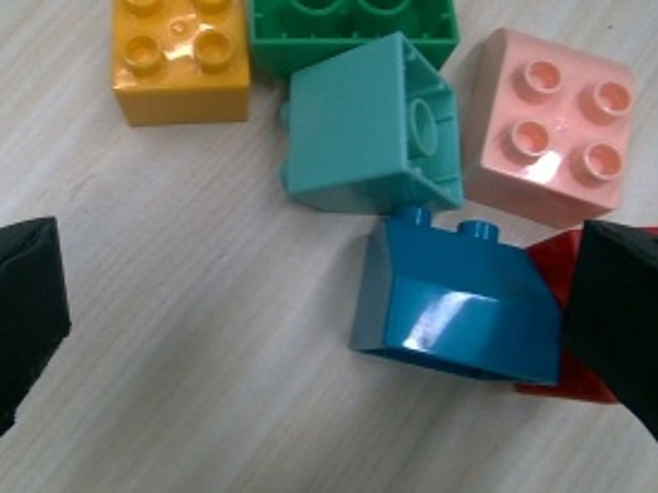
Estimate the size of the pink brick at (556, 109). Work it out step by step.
True size ≈ 4.1 cm
Edges: (524, 217), (574, 52)
Size in the image = √((574 - 524)² + (217 - 52)²) = 172 px
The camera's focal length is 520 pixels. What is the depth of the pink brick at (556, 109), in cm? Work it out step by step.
Distance from the camera = focal length · true size / size in the image = 520 · 4.1 / 172 = 12.4 cm
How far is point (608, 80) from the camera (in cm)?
11.7
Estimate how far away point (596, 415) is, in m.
0.12
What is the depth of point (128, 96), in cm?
12.1
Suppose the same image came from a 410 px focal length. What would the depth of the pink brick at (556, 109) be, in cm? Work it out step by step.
Distance from the camera = focal length · true size / size in the image = 410 · 4.1 / 172 = 9.8 cm
